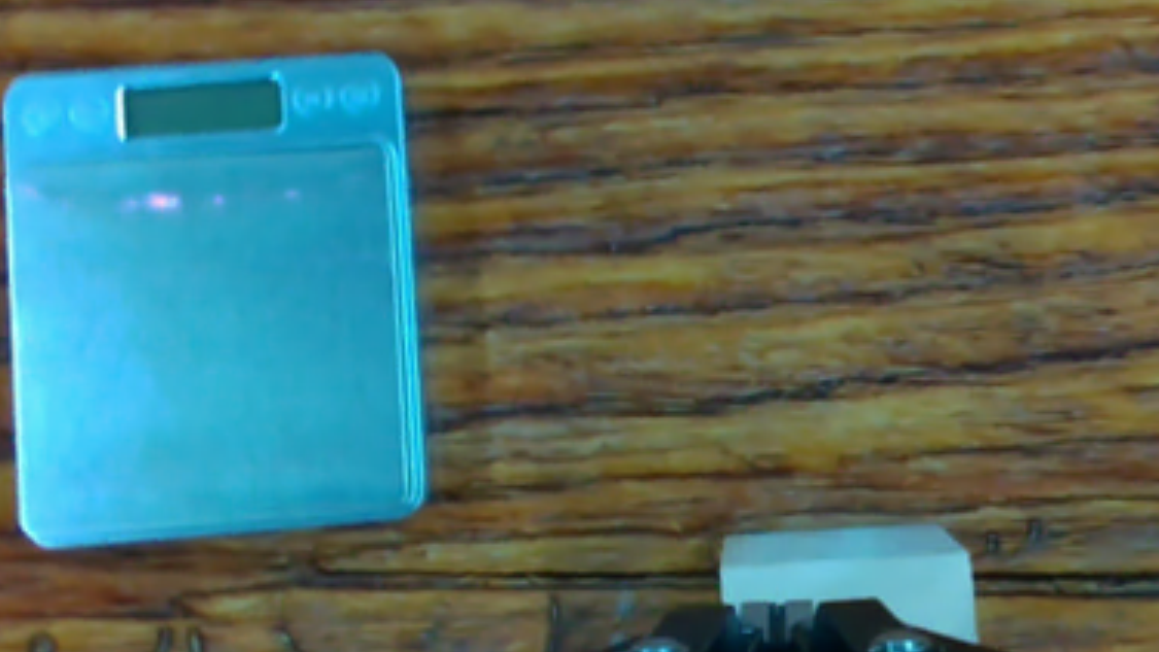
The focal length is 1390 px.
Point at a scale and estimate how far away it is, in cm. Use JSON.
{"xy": [208, 186], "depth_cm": 37.6}
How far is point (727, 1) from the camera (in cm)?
39.5
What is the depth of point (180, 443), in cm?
37.0
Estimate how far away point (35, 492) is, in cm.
36.7
